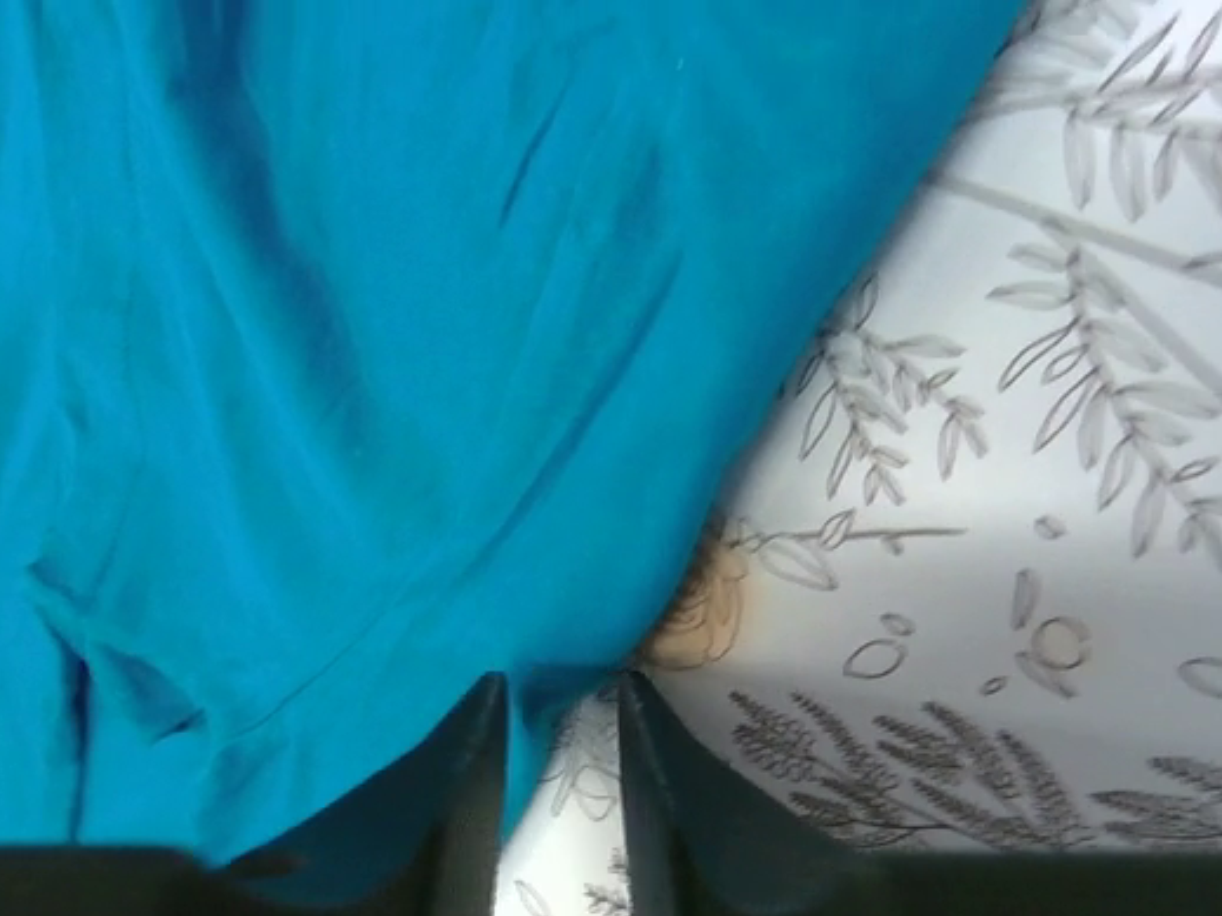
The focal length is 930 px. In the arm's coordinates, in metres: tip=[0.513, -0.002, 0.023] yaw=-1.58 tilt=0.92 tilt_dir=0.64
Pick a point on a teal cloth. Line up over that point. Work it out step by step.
Teal cloth: pixel (389, 316)
Where the gripper would land: (583, 684)
Error right in the picture ≈ -0.047 m
Error up in the picture ≈ 0.062 m
Picture right, in the arm's axes = (cos(yaw), sin(yaw)) = (cos(-1.58), sin(-1.58)) = (-0.009, -1.000)
Picture up, in the arm's axes = (-sin(yaw), cos(yaw)) = (1.000, -0.009)
Move = error right × picture right + error up × picture up = -0.047 × (-0.009, -1.000) + 0.062 × (1.000, -0.009) = (0.062, 0.046) m
Target = tip + move = (0.513, -0.002) + (0.062, 0.046) = (0.575, 0.044) m
Length of the move = √(0.062² + 0.046²) = 0.077 m
Lined up to begin with (within 0.02 m)? 0.077 ≥ 0.02, so no
